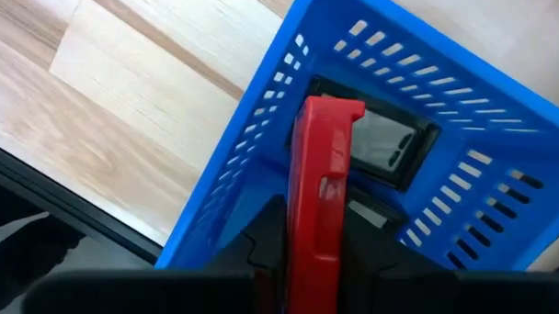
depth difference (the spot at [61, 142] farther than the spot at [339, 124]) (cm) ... 8
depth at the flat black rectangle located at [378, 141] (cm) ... 14
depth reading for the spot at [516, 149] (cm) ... 12
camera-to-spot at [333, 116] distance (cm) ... 8
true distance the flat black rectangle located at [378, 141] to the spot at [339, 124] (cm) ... 7
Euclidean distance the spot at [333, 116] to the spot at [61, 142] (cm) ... 16
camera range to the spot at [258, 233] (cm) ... 7
